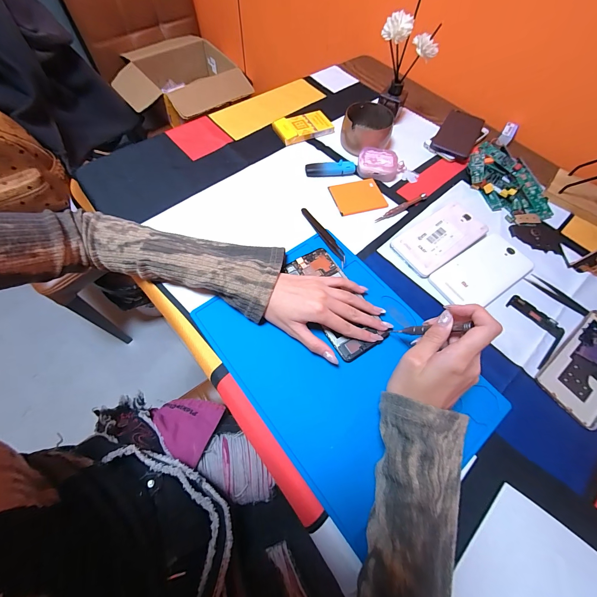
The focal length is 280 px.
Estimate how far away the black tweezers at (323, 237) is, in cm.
41.2
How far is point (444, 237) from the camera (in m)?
0.41
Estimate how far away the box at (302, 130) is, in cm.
51.8
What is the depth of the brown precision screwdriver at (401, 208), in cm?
44.5
